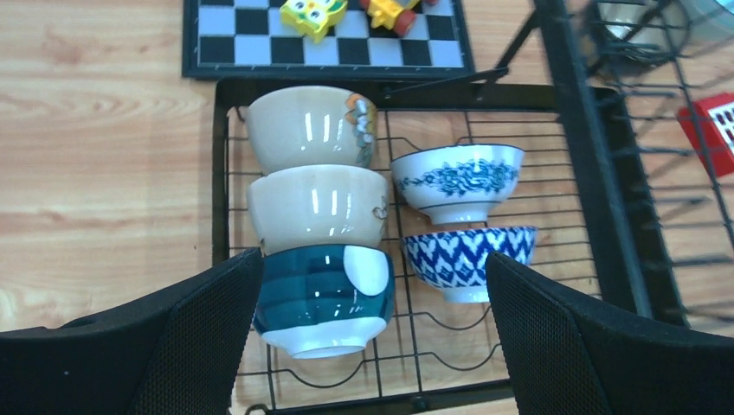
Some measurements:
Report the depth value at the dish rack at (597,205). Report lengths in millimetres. About 149 millimetres.
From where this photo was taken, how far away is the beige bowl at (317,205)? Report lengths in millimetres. About 259 millimetres.
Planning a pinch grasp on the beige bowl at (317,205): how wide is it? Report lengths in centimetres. About 5.4 centimetres.
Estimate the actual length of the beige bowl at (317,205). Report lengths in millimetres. About 102 millimetres.
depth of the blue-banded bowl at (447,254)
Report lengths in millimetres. About 279 millimetres.
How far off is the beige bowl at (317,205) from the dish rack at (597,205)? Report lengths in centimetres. About 16.9 centimetres.
